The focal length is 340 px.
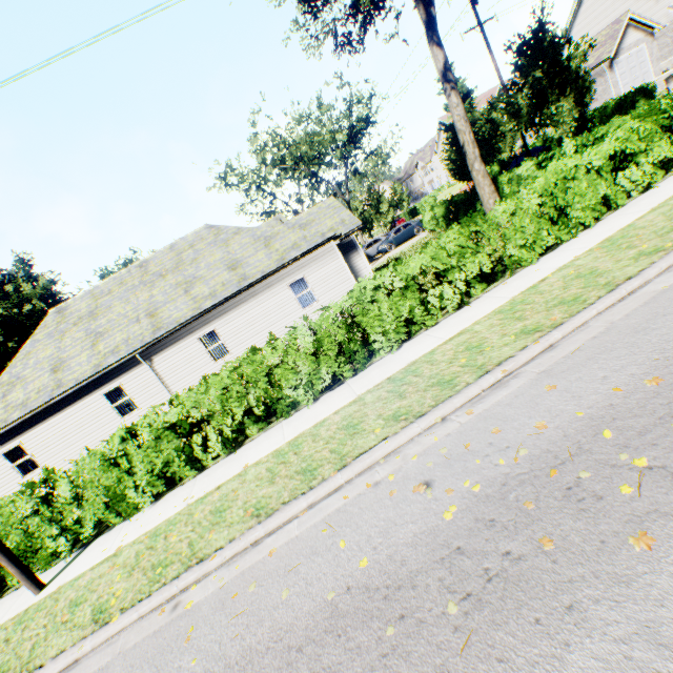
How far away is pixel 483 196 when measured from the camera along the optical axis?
15180 mm

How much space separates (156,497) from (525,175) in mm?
19201

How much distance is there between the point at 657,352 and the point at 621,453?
1.70 metres

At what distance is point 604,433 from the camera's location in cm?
341

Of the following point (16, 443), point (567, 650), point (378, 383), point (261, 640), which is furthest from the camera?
point (16, 443)

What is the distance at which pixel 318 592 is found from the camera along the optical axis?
3518 millimetres

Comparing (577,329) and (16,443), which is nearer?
(577,329)

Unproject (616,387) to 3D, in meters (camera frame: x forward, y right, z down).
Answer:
(3.86, 3.21, 0.58)

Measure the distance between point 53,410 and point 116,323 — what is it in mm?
4717

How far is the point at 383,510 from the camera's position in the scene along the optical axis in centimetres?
405

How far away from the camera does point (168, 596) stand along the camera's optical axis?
15.1 feet

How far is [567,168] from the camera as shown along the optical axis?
851cm

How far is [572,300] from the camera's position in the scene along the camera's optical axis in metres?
5.90

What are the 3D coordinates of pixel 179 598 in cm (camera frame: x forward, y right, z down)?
(454, -212, 354)

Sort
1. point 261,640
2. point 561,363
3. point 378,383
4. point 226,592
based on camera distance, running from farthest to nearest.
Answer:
1. point 378,383
2. point 561,363
3. point 226,592
4. point 261,640

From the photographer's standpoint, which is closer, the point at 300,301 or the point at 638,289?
the point at 638,289

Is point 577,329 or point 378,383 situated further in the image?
point 378,383

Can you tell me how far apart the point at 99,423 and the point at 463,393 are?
56.5 feet

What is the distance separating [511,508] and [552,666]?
47.7 inches

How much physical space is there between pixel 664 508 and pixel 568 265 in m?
6.07

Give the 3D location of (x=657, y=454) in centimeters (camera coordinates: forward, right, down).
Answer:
(297, 283, 104)

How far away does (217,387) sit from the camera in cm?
765

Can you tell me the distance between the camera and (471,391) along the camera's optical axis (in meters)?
5.09
